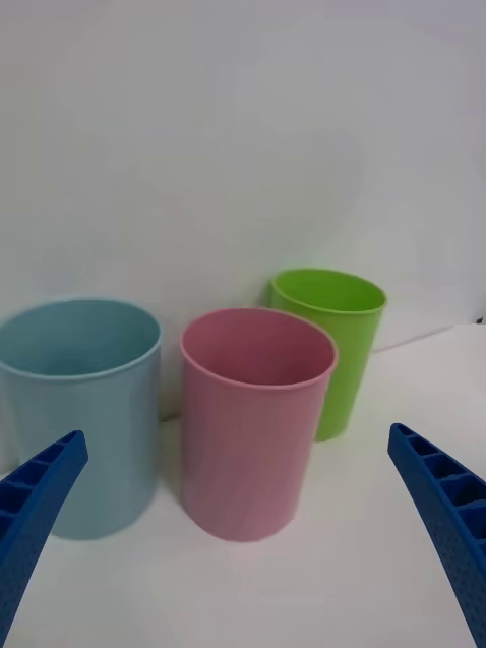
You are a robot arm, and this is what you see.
lens-to-spot at (358,368) distance ... 566 mm
depth at the spot at (429,169) ... 698 mm
lens-to-spot at (86,612) distance ... 371 mm
the spot at (340,453)/the spot at (25,281) farther from lens ... The spot at (340,453)
measured depth of the spot at (352,452) ... 593 mm
